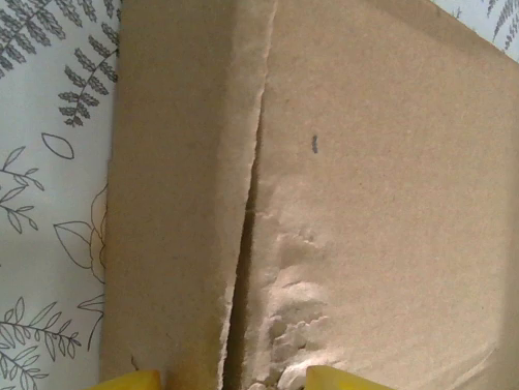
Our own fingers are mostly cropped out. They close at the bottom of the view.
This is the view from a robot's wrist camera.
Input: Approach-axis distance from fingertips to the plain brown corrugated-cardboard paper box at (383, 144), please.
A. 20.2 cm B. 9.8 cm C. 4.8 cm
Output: C
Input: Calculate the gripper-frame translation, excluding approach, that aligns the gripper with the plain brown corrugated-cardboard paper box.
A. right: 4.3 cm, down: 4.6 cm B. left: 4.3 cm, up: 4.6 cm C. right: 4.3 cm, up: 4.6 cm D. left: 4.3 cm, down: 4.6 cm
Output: C
